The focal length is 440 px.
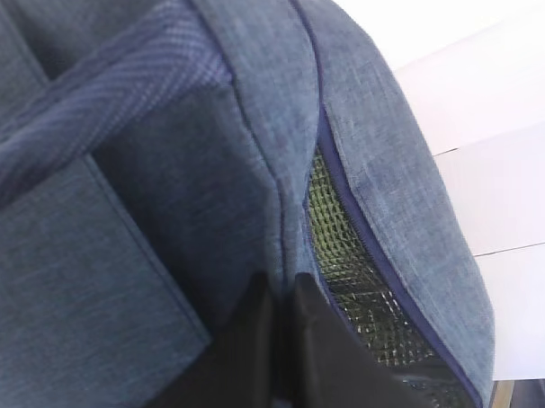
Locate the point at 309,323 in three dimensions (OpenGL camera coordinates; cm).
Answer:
(0.7, -2.4, -8.9)

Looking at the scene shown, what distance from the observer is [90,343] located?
0.117 meters

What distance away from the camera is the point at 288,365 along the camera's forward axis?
10.0cm

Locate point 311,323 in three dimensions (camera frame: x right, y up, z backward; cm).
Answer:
(0.8, -2.4, -9.0)

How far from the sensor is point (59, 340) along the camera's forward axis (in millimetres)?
117

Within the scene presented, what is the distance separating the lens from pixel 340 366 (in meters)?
0.076

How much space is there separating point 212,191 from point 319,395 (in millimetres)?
54

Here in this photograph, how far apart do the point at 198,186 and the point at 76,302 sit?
43 millimetres

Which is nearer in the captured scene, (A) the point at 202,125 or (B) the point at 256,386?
(B) the point at 256,386

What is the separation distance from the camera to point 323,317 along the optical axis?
0.093 m

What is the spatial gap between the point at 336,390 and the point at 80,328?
75 mm

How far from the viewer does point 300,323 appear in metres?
0.089

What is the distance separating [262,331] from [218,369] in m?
0.014

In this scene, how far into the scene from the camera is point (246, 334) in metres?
0.086

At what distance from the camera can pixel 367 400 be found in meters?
0.066

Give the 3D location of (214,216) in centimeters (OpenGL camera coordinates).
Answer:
(-1.4, -0.3, -10.7)

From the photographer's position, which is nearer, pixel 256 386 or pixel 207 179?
pixel 256 386

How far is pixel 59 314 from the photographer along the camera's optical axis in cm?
11.4

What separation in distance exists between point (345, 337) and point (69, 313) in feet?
0.233
